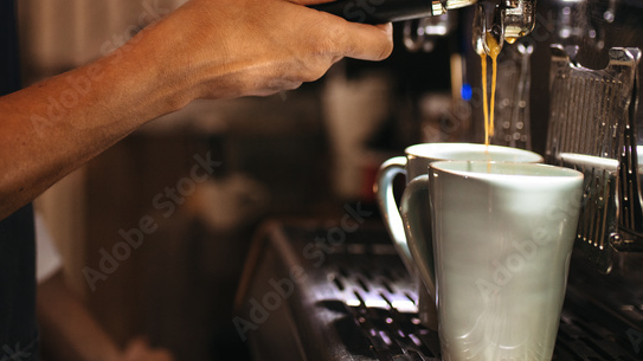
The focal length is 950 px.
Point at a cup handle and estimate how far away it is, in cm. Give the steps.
Location: (419, 227)
Endpoints: (415, 179), (429, 291)
Apparent size = √((429 − 415)² + (291 − 179)²) = 113 px
True size ≈ 6.4 cm
Depth = focal length × true size ÷ apparent size = 950 × 6.4 ÷ 113 = 53.8 cm
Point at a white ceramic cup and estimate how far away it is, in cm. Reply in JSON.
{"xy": [496, 260], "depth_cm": 47.2}
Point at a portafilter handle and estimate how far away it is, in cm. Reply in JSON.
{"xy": [402, 0], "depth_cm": 52.8}
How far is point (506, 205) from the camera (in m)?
0.47
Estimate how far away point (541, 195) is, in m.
0.46
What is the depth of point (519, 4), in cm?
50.3
